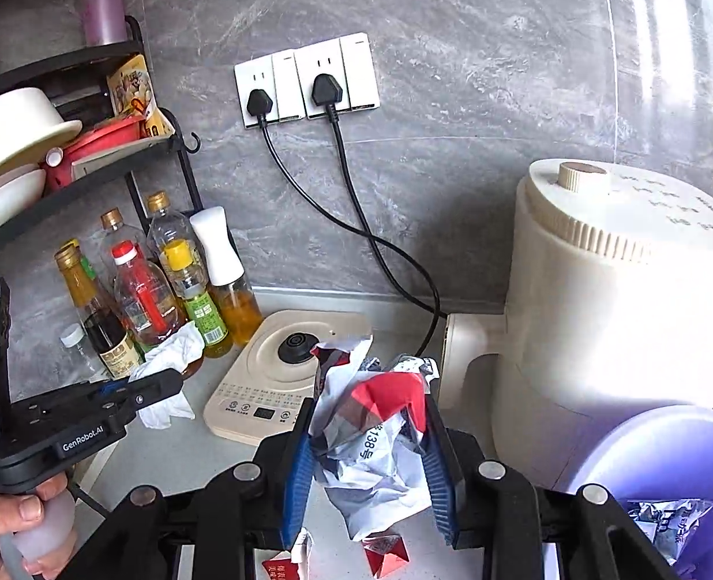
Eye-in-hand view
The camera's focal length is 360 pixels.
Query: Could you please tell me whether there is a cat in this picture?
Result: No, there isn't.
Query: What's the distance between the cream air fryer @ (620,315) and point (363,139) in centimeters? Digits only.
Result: 32.2
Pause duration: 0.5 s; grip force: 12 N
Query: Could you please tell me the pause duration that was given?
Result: The pause duration given is 0.5 s.
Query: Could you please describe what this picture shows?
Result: A black gripper holds a crumpled silver and red wrapper over a counter with bottles, a cream appliance and a purple bin, in front of a grey marbled wall.
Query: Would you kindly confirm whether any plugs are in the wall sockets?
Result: Yes, two black plugs are in the wall sockets.
